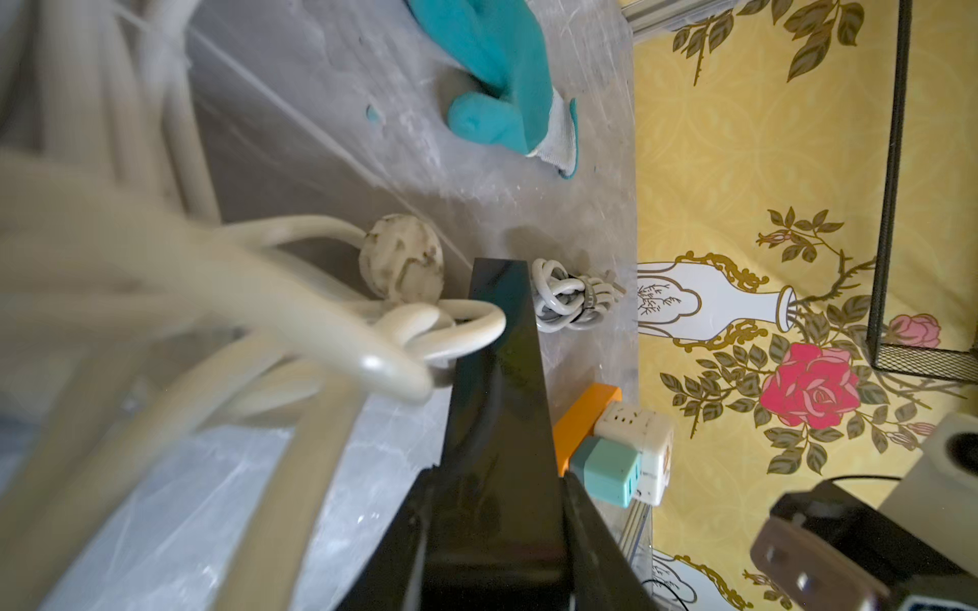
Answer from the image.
### Looking at the image, does the teal charger plug at (x=606, y=463) sit to the right of the end effector? Return JSON.
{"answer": true}

### how far do the fingers have to go forward to get to the teal charger plug at (x=606, y=463)
[inches] Return JSON.
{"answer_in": 4.8}

